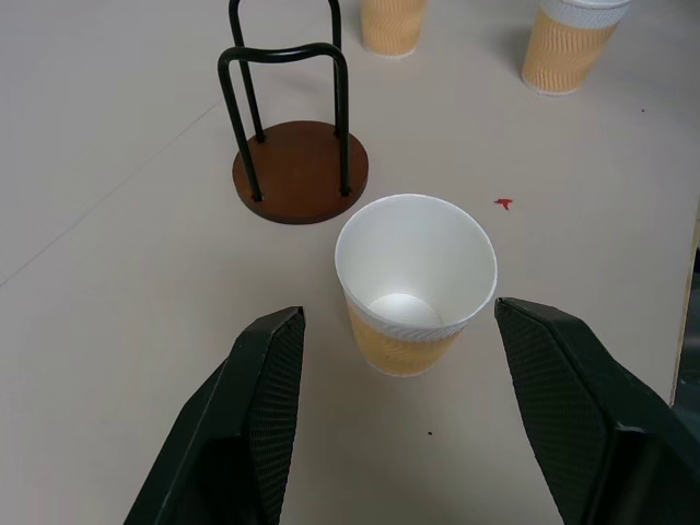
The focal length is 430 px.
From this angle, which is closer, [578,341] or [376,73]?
[578,341]

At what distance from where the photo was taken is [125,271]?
0.935ft

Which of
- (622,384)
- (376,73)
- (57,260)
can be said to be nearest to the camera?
(622,384)

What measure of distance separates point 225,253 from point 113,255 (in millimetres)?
78

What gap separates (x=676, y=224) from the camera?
30.7cm

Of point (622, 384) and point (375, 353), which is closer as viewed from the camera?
point (622, 384)

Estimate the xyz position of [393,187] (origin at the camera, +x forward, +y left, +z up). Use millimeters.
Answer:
(320, -32, 57)

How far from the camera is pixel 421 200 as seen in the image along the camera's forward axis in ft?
0.671

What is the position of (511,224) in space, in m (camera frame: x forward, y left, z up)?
(0.302, -0.113, 0.028)

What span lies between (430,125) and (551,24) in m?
0.120

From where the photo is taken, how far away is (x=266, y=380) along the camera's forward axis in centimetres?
7.3

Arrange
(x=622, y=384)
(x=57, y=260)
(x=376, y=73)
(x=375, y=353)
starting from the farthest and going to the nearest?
(x=376, y=73)
(x=57, y=260)
(x=375, y=353)
(x=622, y=384)

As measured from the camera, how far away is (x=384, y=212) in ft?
0.688

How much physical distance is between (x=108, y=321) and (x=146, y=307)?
0.023 meters

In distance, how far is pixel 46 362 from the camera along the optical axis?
0.254 m

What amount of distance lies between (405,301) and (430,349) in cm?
5.4

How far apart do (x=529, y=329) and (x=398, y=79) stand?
0.349 metres

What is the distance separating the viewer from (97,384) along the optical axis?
0.248 m

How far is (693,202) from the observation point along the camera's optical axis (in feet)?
1.040

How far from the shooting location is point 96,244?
0.297 m

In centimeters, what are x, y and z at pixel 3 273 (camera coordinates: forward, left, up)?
(28.6, 23.3, -0.7)

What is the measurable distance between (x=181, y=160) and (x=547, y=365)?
0.324m

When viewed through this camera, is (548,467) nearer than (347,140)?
Yes
